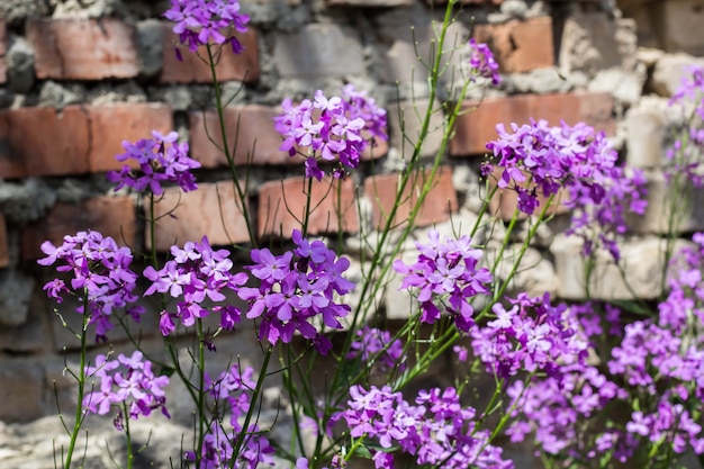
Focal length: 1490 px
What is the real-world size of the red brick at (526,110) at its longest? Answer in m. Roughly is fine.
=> 0.2 m.
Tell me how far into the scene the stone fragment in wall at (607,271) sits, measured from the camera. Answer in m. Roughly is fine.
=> 2.2 m.
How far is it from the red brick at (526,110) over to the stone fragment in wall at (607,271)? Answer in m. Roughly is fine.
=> 0.3 m.
